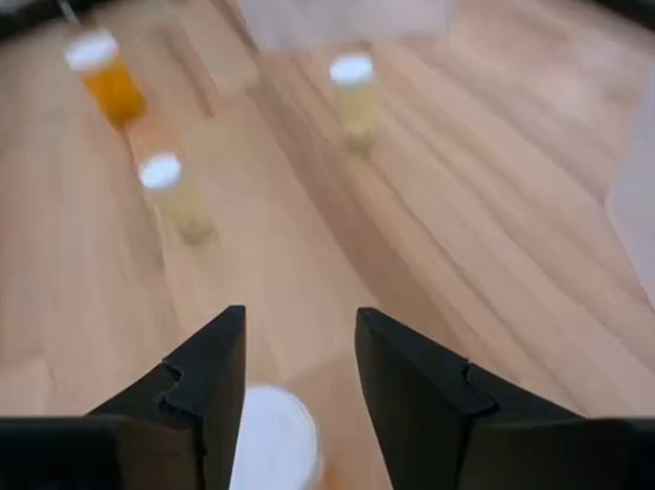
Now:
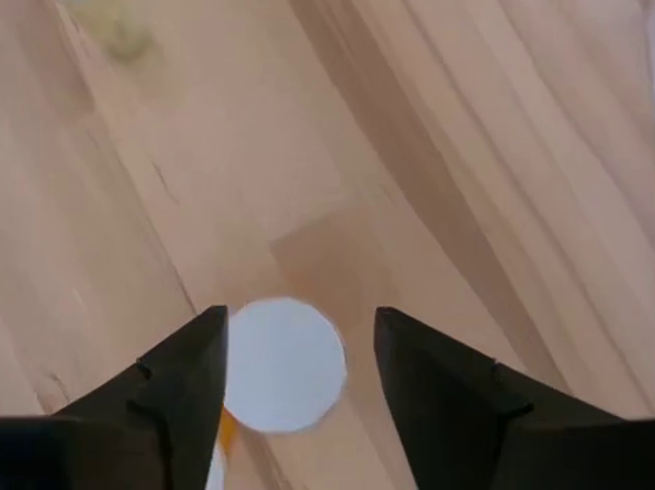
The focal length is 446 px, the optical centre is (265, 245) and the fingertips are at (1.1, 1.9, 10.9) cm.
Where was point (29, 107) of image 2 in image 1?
[119, 275]
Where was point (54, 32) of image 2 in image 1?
[150, 227]
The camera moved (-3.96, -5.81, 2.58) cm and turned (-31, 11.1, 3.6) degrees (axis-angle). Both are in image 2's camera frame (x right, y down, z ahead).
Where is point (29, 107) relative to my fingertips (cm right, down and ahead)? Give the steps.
Match in image 1: (119, 275)
Lens distortion: small
Without the rotation = (119, 275) rotated by (31, -11.1, -3.6) degrees = (-18, 21)
Parallax in y = 21 - 107 = -86 px
Pixels from centre = 21 - 245 = -224 px
Depth = (focal length × move down - pixels from centre × move ahead) / parallax = (446 × (-5.81) - (-224) × 2.58) / (-86) = (-2591.26 - (-577.92)) / (-86) = -2013.34 / (-86) = 23.4 cm
Right of the camera = (x - centre x) × depth / focal length = (29 - 265) × 23.4 / 446 = -12.4 cm
Down from the camera = (y - centre y) × depth / focal length = (107 - 245) × 23.4 / 446 = -7.2 cm
From the fingertips = (right, down, depth) - fingertips = (-12.4, -7.2, 23.4) - (1.1, 1.9, 10.9) = (-13.5, -9.1, 12.5) cm
Between the fingers? no
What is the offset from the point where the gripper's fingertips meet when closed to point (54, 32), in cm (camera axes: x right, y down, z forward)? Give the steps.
Match in image 1: (150, 227)
Lens distortion: small
Without the rotation = (150, 227) rotated by (31, -11.1, -3.6) degrees = (5, -49)
Parallax in y = -49 - 32 = -81 px
Pixels from centre = -49 - 245 = -294 px
Depth = (focal length × move down - pixels from centre × move ahead) / parallax = (446 × (-5.81) - (-294) × 2.58) / (-81) = (-2591.26 - (-758.52)) / (-81) = -1832.74 / (-81) = 22.6 cm
Right of the camera ≈ -10.8 cm
Down from the camera ≈ -10.9 cm
From the fingertips = (right, down, depth) - fingertips = (-10.8, -10.9, 22.6) - (1.1, 1.9, 10.9) = (-11.9, -12.8, 11.7) cm
Between the fingers? no
